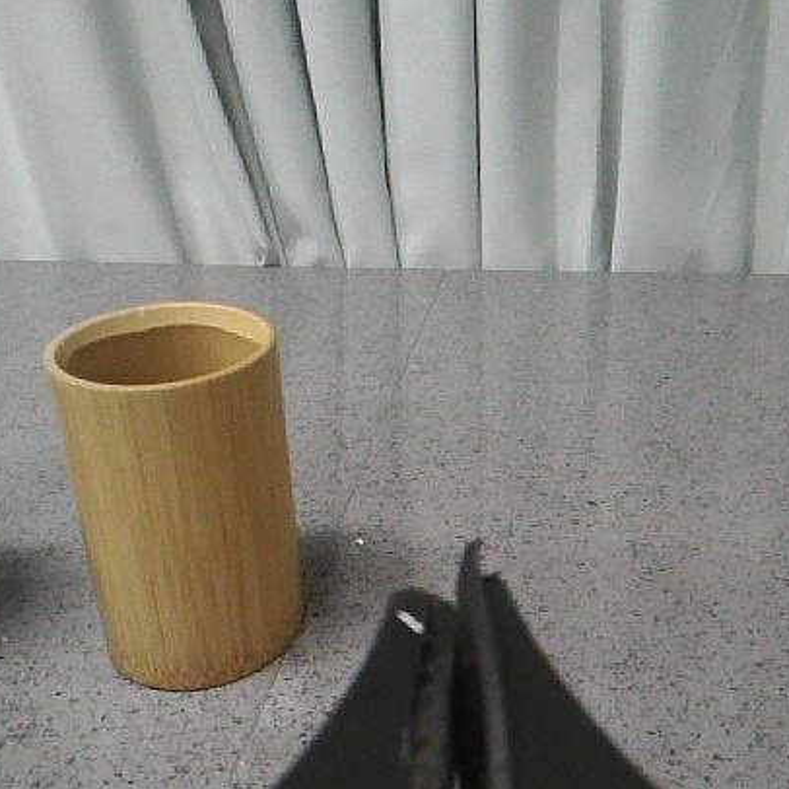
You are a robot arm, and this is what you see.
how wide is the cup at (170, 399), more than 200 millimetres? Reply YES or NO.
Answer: NO
